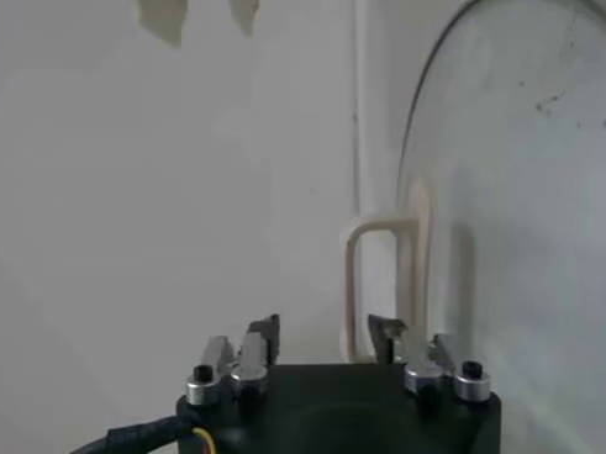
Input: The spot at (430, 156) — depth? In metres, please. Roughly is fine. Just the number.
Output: 0.28
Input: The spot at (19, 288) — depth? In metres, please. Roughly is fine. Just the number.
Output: 0.63
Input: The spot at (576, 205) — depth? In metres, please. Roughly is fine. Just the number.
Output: 0.14
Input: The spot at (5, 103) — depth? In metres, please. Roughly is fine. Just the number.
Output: 0.58
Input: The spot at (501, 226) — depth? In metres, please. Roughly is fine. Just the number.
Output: 0.19
